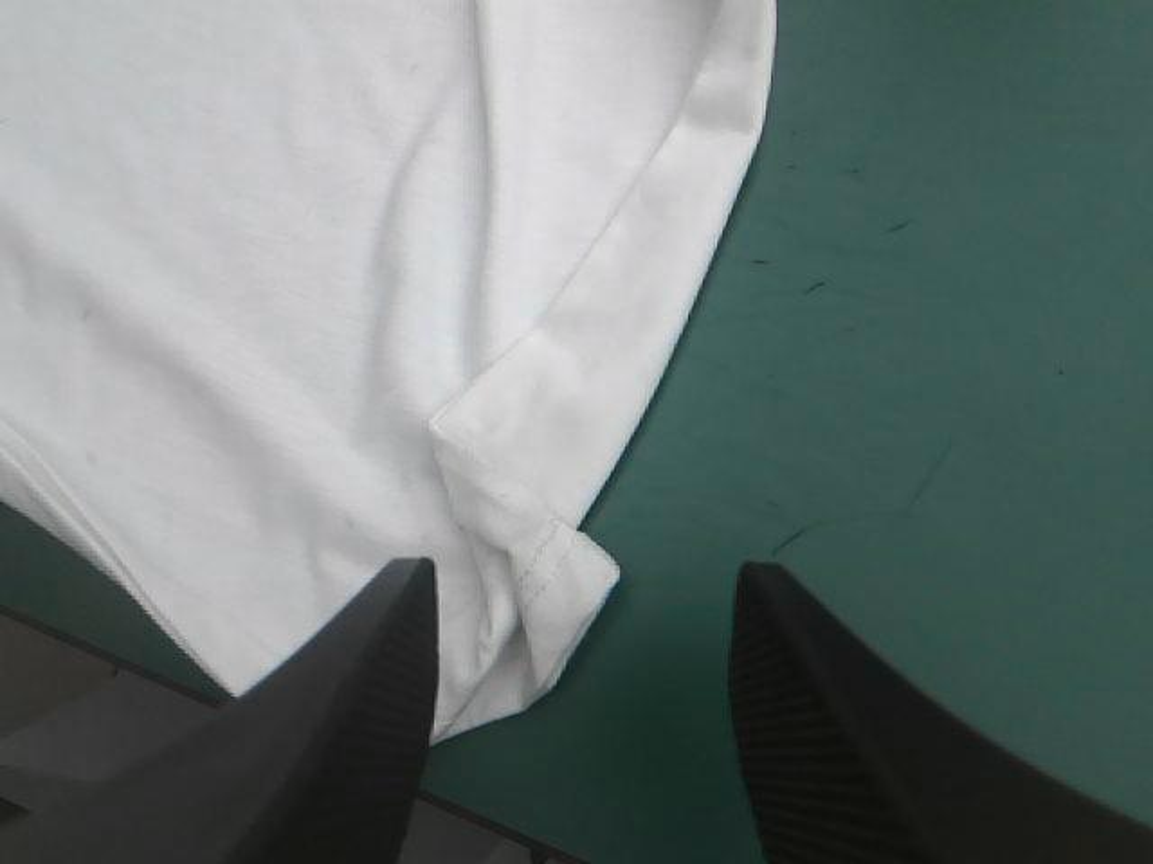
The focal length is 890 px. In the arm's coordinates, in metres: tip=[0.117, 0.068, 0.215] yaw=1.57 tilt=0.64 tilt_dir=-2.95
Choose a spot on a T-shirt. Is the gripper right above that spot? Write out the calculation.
T-shirt: pixel (354, 265)
Going straight down, the gripper lands at: (639, 627)
Gap right in the picture ≈ -0.093 m
Gap up in the picture ≈ 0.112 m
Picture right, in the arm's axes = (cos(yaw), sin(yaw)) = (cos(1.57), sin(1.57)) = (0.001, 1.000)
Picture up, in the arm's axes = (-sin(yaw), cos(yaw)) = (-1.000, 0.001)
Move = gap right × picture right + gap up × picture up = -0.093 × (0.001, 1.000) + 0.112 × (-1.000, 0.001) = (-0.112, -0.093) m
New position = tip + move = (0.117, 0.068) + (-0.112, -0.093) = (0.005, -0.025) m
Distance to move = √((-0.112)² + (-0.093)²) = 0.146 m
Lined up (within 0.02 m)? 0.146 ≥ 0.02, so no
